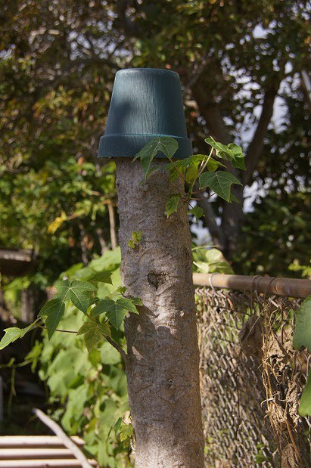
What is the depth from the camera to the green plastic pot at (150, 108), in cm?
294.4
